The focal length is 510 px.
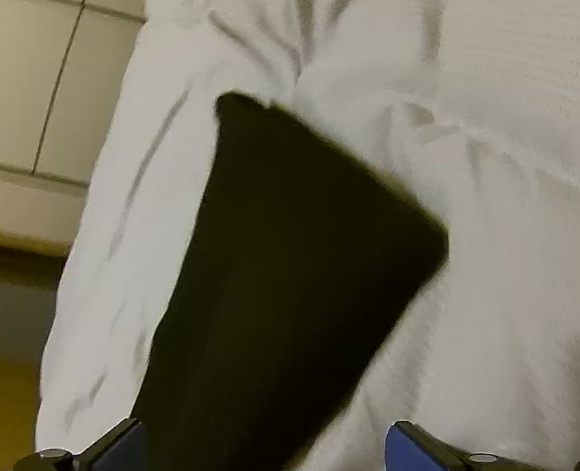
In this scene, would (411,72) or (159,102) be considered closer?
(411,72)

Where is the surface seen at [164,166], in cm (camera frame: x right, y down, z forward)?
(-13.5, -7.8, 54.3)

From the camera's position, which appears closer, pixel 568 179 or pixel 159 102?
pixel 568 179

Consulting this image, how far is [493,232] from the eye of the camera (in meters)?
0.138

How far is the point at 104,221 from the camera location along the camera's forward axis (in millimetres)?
808

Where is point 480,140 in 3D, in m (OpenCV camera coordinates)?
(0.061, -0.032, 0.155)

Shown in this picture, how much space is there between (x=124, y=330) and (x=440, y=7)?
49.3 centimetres

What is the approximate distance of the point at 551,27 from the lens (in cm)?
12.9

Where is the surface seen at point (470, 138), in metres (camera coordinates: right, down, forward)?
(0.060, -0.034, 0.161)

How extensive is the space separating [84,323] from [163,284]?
37.0cm

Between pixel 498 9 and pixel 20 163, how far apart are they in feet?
7.528

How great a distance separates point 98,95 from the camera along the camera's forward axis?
205.8 centimetres

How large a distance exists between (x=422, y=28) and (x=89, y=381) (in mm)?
629

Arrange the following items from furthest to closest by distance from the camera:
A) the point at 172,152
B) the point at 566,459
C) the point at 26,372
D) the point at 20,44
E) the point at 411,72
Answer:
the point at 26,372, the point at 20,44, the point at 172,152, the point at 411,72, the point at 566,459

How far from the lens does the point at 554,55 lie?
0.127m

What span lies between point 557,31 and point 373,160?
95 mm

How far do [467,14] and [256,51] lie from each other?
227 millimetres

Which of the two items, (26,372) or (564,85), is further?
(26,372)

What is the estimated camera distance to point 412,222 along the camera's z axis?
0.169 metres

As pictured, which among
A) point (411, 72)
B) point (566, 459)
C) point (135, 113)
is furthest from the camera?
point (135, 113)

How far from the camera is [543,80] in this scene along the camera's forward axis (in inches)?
5.15

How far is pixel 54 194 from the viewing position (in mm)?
2137

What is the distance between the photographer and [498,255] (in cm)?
13.3
